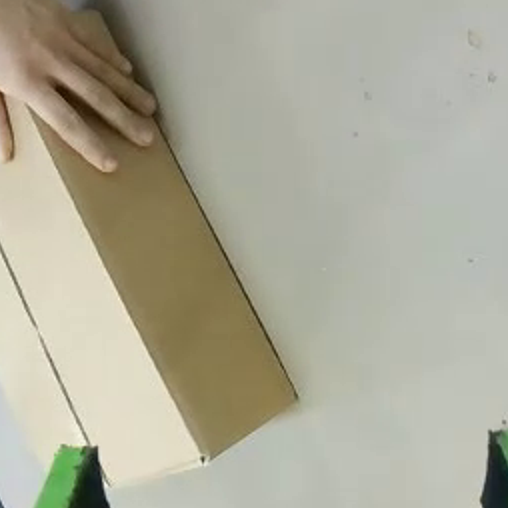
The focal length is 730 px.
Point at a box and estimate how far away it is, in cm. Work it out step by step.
Location: (127, 345)
Edge pixels: (12, 127), (187, 467)
Size in the image = √((187 - 12)² + (467 - 127)²) = 382 px
Actual size ≈ 27.2 cm
Distance from the camera = focal length · actual size / size in the image = 730 · 27.2 / 382 = 52.0 cm
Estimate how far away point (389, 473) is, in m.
0.49
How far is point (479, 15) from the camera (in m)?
0.36
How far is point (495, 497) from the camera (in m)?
0.13
